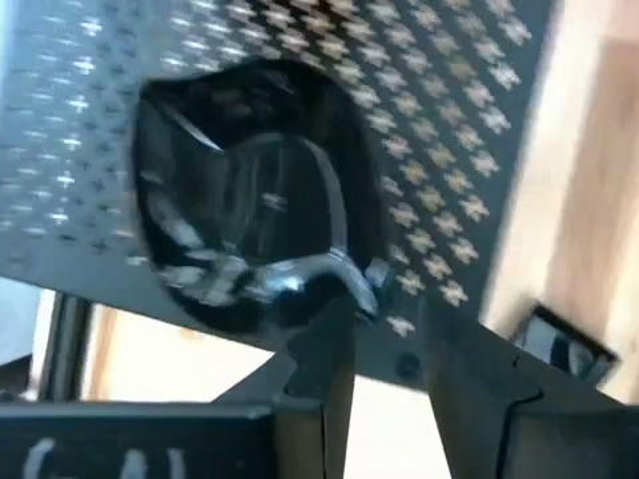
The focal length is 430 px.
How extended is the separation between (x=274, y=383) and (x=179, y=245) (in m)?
0.12

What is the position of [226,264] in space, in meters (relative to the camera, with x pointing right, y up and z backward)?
(-0.034, -0.009, -0.163)

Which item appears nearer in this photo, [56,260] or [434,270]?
[434,270]

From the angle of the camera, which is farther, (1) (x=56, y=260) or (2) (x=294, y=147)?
(1) (x=56, y=260)

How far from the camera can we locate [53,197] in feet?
0.63

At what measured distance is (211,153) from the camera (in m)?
0.16

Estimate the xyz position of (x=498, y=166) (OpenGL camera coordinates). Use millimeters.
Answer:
(64, 26, -148)

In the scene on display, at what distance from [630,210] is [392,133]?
0.20 metres

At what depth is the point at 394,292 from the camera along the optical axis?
157 mm

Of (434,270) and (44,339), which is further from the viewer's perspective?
(44,339)

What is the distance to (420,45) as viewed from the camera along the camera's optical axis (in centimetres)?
15.3

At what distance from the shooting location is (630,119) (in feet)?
0.84

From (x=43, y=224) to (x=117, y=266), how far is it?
39 millimetres

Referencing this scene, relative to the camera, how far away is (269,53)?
0.546 ft

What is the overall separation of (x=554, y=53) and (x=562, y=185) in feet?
0.28

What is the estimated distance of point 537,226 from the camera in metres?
0.27

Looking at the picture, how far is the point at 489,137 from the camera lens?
0.15 meters

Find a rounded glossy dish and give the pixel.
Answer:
(252, 200)
